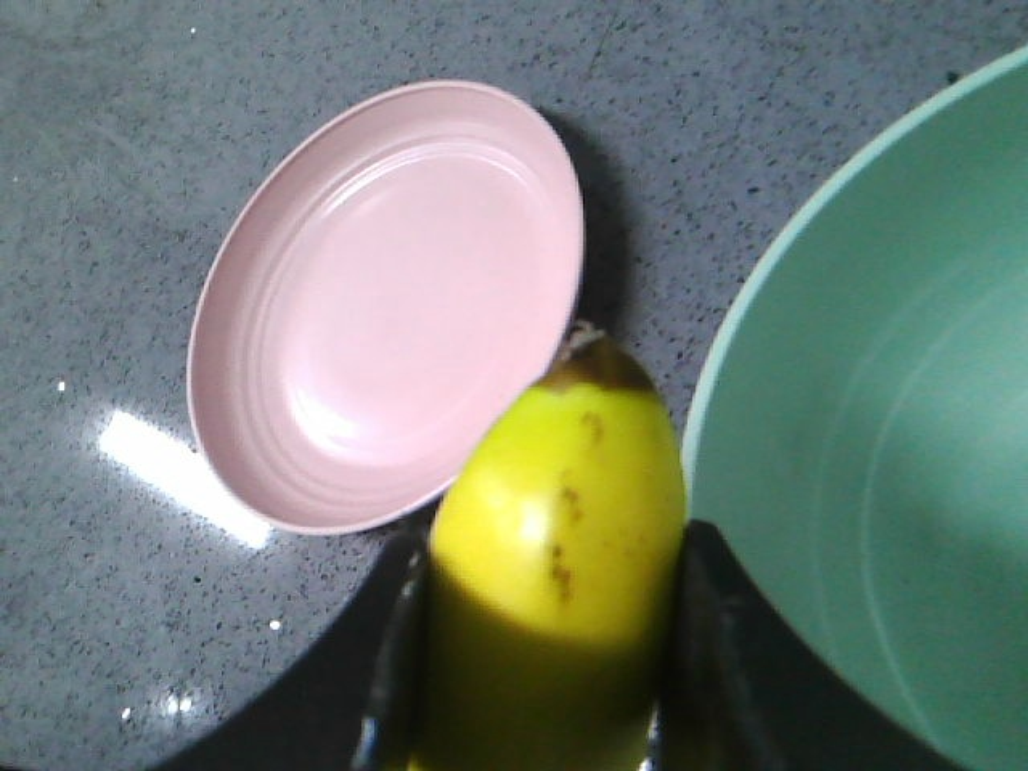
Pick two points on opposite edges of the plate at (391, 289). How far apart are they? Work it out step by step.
Physical size ≈ 19.4 cm
Opposite edges: (228, 485), (539, 114)
Apparent size = √((539 − 228)² + (485 − 114)²) = 484 px
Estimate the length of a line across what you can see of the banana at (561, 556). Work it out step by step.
Physical size ≈ 3.2 cm
Opposite edges: (429, 544), (675, 567)
Apparent size = √((675 − 429)² + (567 − 544)²) = 247 px
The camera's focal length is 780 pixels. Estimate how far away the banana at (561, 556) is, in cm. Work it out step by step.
Depth = focal length × physical size ÷ apparent size = 780 × 3.2 ÷ 247 = 10.1 cm
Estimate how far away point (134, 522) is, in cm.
37.4
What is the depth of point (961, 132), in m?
0.17
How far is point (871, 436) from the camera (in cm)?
20.0
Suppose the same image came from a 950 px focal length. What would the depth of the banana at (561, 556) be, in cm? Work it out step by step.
Depth = focal length × physical size ÷ apparent size = 950 × 3.2 ÷ 247 = 12.3 cm
